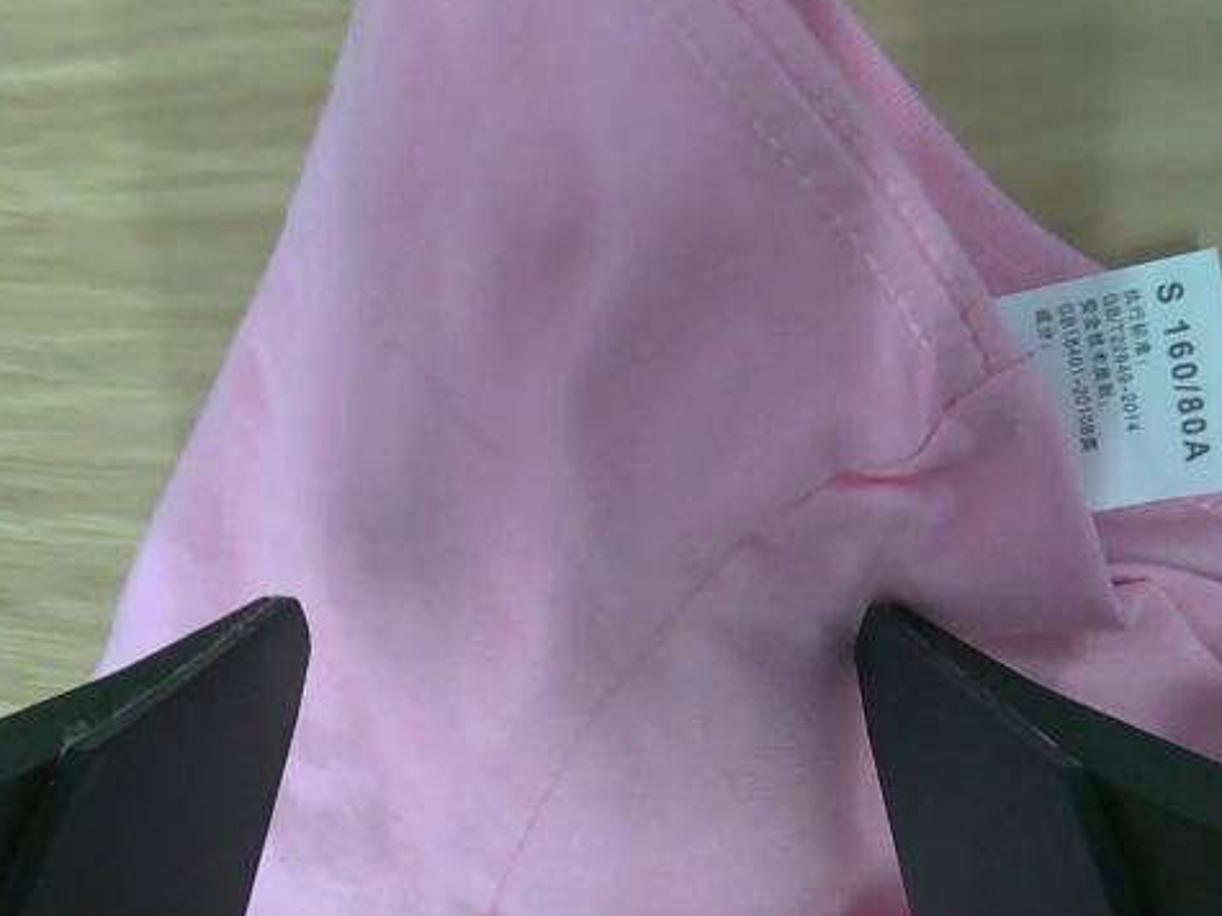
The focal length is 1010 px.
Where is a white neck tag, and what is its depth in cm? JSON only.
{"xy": [1140, 382], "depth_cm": 12.9}
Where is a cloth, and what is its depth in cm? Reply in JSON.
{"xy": [616, 397], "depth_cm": 14.8}
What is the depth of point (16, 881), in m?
0.07
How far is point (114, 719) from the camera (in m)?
0.09
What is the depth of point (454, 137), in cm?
14.7
